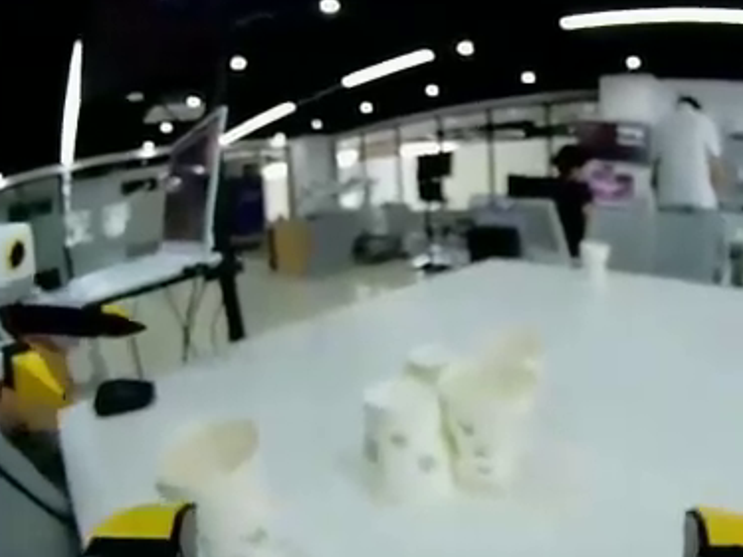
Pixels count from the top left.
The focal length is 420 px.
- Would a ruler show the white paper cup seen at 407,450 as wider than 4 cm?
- yep
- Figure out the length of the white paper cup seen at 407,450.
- 9.4 cm
